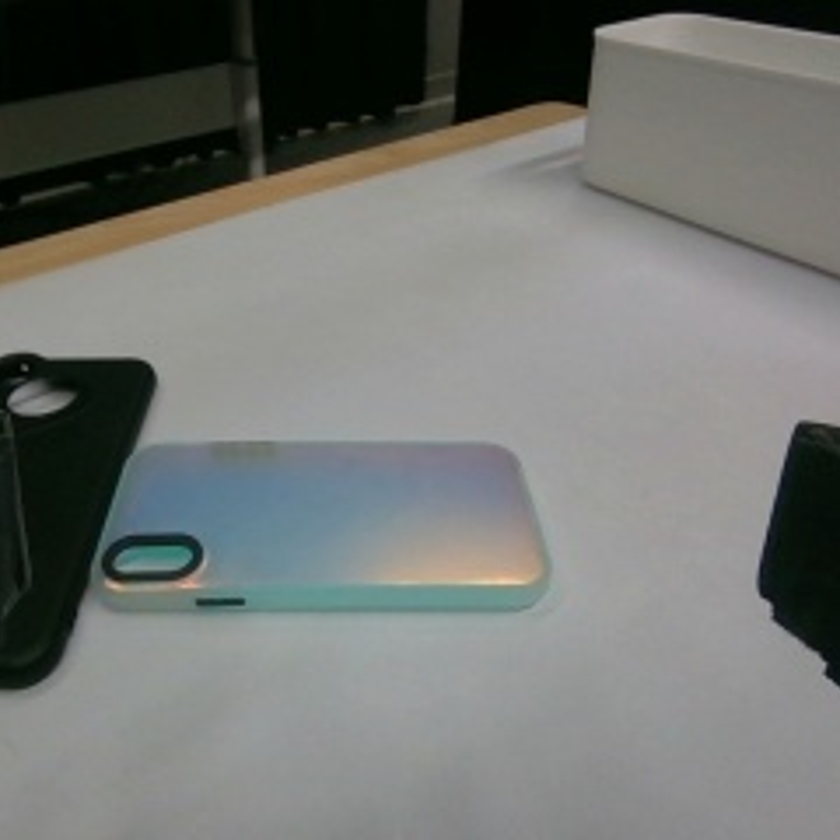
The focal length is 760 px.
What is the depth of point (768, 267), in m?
0.415
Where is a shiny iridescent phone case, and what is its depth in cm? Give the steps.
Pixel: (334, 523)
Edge pixels: (106, 526), (540, 526)
Apparent size = 540 - 106 = 434 px
True size ≈ 14.6 cm
Distance from the camera = focal length · true size / apparent size = 760 · 14.6 / 434 = 25.6 cm
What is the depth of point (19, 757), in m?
0.202
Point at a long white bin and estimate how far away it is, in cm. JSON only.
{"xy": [827, 159], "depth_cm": 37.9}
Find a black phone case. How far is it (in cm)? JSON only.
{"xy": [71, 460], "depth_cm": 28.6}
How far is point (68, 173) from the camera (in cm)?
208.7
